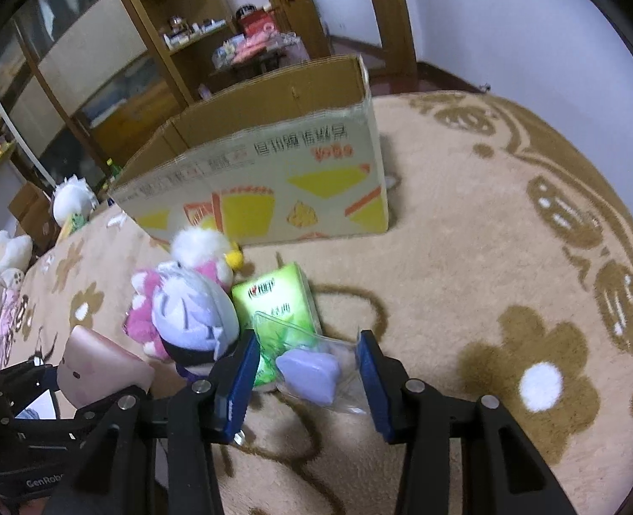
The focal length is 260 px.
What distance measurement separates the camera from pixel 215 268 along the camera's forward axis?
18.1 cm

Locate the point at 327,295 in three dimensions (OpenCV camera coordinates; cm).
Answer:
(0.8, 2.8, 18.7)

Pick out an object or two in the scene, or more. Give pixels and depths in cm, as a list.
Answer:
- doll (195, 315): 12.2 cm
- green tissue pack (278, 302): 16.1 cm
- box (267, 171): 16.3 cm
- tan flower-patterned rug (499, 285): 15.2 cm

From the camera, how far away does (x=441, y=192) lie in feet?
0.69

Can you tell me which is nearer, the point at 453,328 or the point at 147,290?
the point at 453,328

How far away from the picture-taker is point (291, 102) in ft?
0.81

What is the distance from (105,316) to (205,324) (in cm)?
25.6

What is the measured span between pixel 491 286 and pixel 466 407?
0.388 feet

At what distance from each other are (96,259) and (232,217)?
35.8 centimetres

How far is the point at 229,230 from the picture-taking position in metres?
0.22

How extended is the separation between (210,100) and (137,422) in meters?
0.31

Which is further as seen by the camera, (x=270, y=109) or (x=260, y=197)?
(x=270, y=109)

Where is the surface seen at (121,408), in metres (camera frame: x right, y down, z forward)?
(-0.061, 0.047, 0.054)

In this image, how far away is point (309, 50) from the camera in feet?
4.53

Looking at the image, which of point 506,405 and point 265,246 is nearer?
point 506,405

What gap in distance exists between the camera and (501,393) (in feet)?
0.37

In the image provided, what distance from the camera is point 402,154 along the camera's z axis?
254 mm

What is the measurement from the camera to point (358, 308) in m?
0.17
